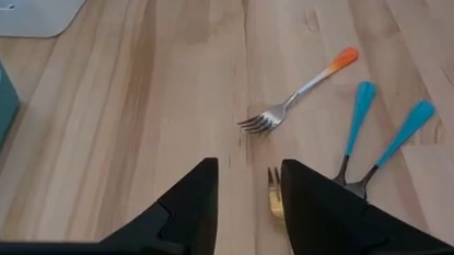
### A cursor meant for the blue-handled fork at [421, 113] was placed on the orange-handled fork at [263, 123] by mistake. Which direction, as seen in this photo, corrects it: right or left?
Right.

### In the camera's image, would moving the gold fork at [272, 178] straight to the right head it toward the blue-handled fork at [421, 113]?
Yes.

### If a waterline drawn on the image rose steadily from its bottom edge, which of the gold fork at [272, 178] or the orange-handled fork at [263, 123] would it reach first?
The gold fork.

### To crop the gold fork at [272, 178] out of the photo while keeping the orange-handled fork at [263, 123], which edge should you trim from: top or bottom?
Bottom.

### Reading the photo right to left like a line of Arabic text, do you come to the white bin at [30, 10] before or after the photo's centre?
After.

